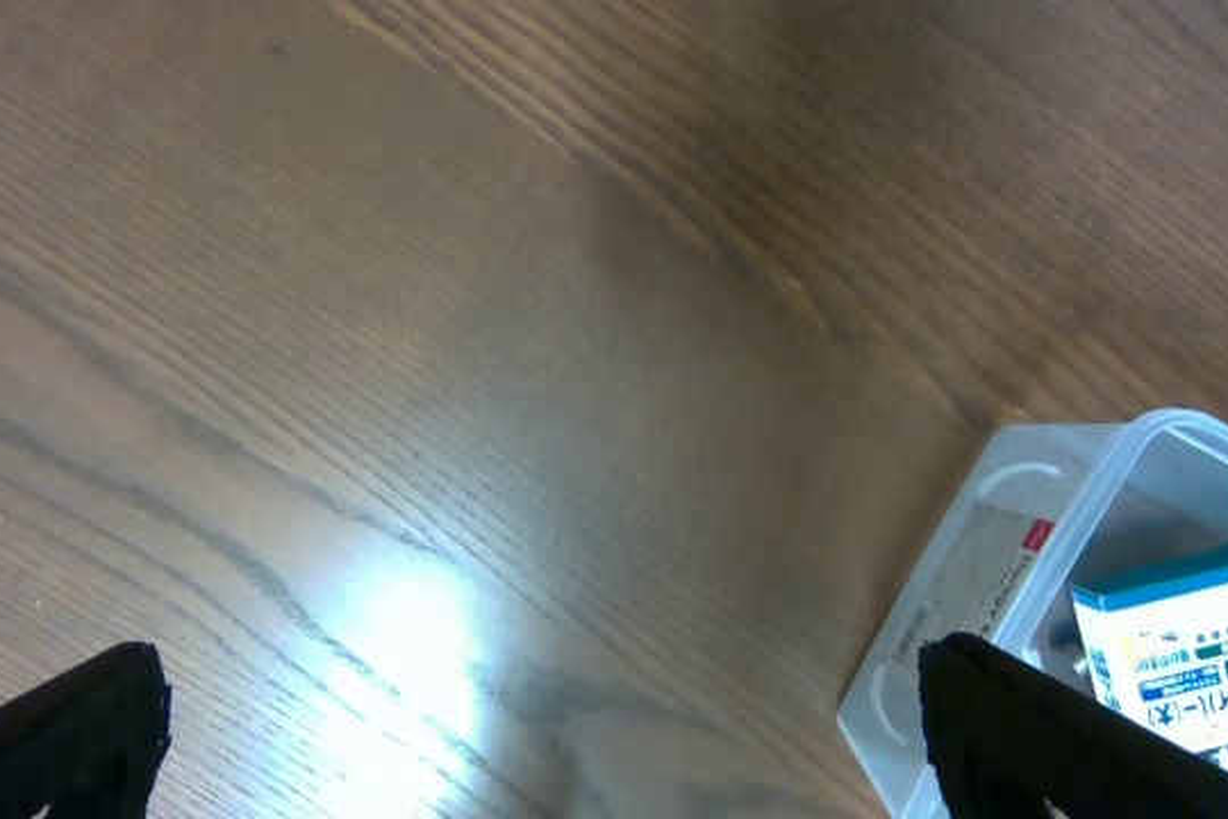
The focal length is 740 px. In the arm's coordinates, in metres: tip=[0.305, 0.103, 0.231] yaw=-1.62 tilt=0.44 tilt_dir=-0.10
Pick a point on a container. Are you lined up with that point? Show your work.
Container: at (1092, 499)
Going straight down, the gripper lands at: (552, 477)
Offset right in the picture ≈ 0.181 m
Offset up in the picture ≈ 0.004 m
Picture right, in the arm's axes = (cos(yaw), sin(yaw)) = (cos(-1.62), sin(-1.62)) = (-0.049, -0.999)
Picture up, in the arm's axes = (-sin(yaw), cos(yaw)) = (0.999, -0.049)
Move = offset right × picture right + offset up × picture up = 0.181 × (-0.049, -0.999) + 0.004 × (0.999, -0.049) = (-0.005, -0.181) m
Goal = tip + move = (0.305, 0.103) + (-0.005, -0.181) = (0.300, -0.078) m
Distance to move = √((-0.005)² + (-0.181)²) = 0.181 m
Lined up (within 0.02 m)? 0.181 ≥ 0.02, so no
